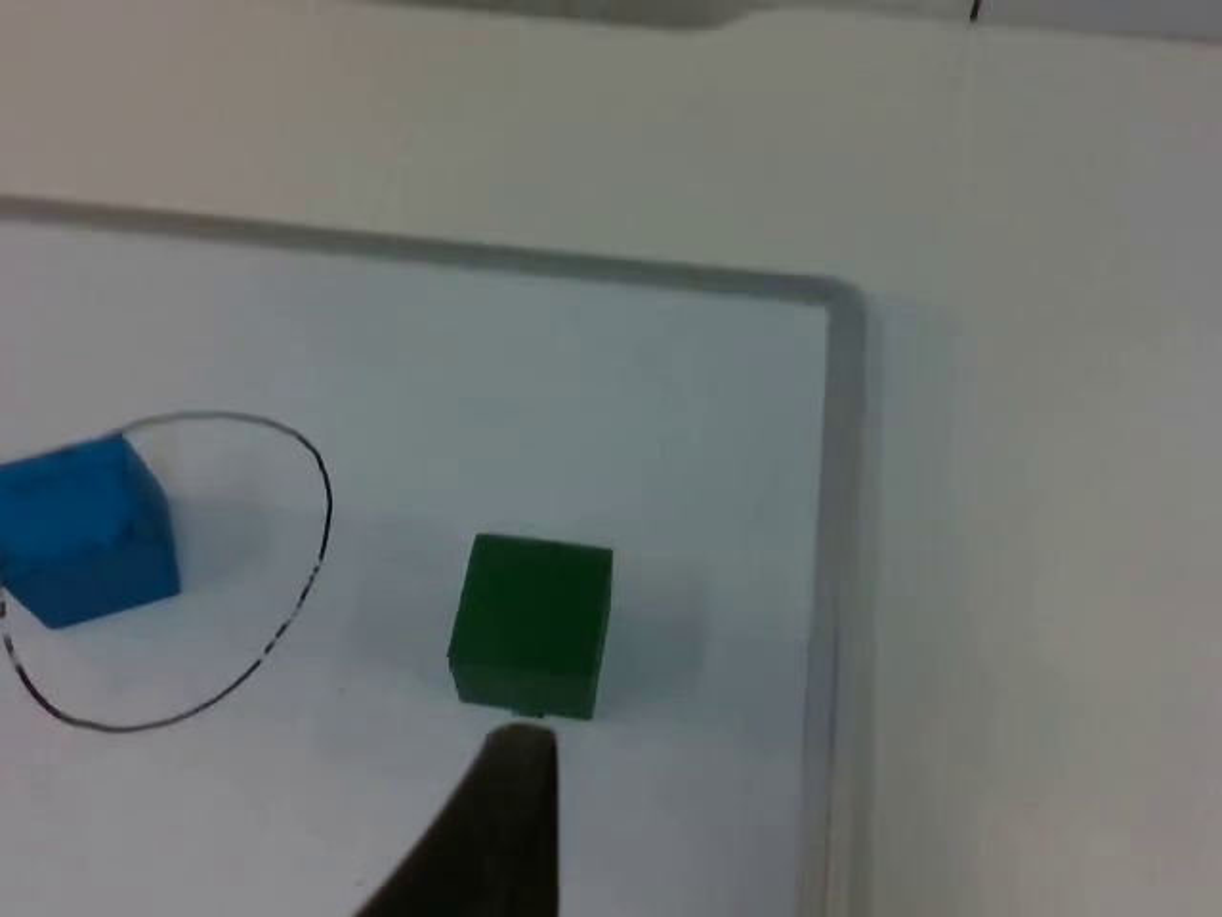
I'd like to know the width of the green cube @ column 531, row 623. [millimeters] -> Around 49 millimeters, I'd say.
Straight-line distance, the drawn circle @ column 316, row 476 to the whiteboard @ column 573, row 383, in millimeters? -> About 113 millimeters apart.
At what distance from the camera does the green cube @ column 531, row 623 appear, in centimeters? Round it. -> 38 centimeters.
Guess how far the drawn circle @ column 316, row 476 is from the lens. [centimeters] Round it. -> About 47 centimeters.
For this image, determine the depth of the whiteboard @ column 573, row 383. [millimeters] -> That's 495 millimeters.
